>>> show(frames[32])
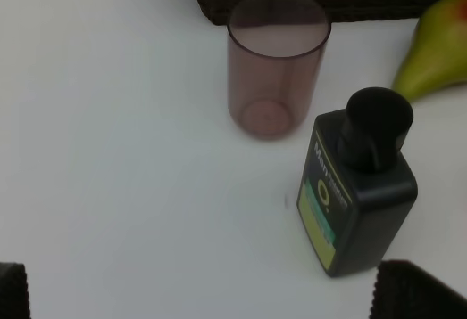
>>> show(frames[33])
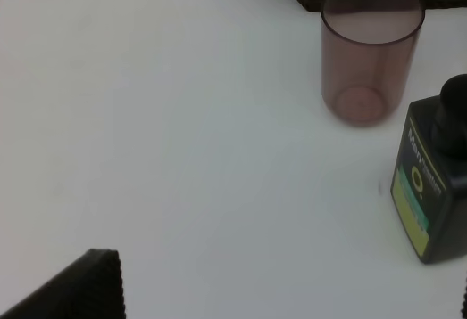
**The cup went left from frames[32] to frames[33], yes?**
no

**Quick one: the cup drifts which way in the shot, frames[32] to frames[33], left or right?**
right

